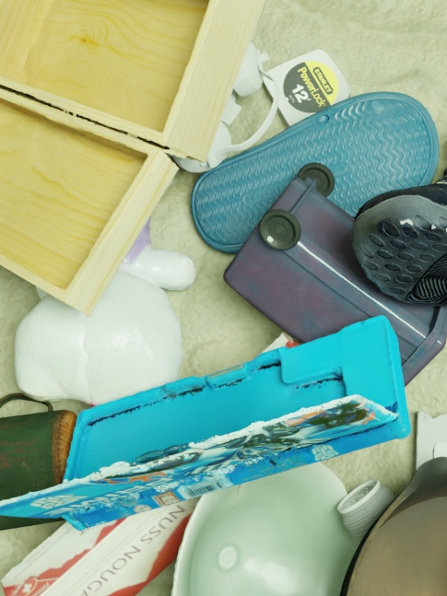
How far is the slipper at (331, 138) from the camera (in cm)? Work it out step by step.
Opposite edges: (194, 224), (433, 120)
Physical size across the line of sight ≈ 21.4 cm
Size in the image = √((433 − 194)² + (224 − 120)²) = 261 px
Focal length ≈ 850 px
Depth = focal length × physical size / size in the image = 850 × 21.4 / 261 = 69.7 cm
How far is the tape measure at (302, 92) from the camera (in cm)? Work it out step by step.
Opposite edges: (274, 99), (338, 67)
Physical size across the line of sight ≈ 6.2 cm
Size in the image = √((338 − 274)² + (99 − 67)²) = 72 px
Depth = focal length × physical size / size in the image = 850 × 6.2 / 72 = 73.2 cm
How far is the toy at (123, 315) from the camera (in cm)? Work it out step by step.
Opposite edges: (13, 346), (184, 346)
Physical size across the line of sight ≈ 13.4 cm
Size in the image = 184 − 13 = 171 px
Depth = focal length × physical size / size in the image = 850 × 13.4 / 171 = 66.6 cm
